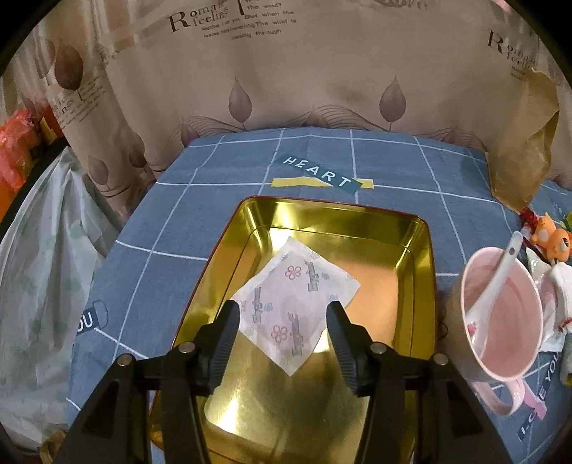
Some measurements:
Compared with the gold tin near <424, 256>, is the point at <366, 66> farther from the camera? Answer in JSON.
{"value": true}

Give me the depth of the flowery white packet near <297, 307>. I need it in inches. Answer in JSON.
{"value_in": 6.7}

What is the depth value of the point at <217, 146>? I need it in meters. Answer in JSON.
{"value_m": 0.377}

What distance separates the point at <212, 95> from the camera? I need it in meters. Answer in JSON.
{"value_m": 0.336}

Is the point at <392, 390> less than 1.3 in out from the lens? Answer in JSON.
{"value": false}

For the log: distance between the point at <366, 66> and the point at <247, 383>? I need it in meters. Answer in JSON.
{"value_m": 0.451}

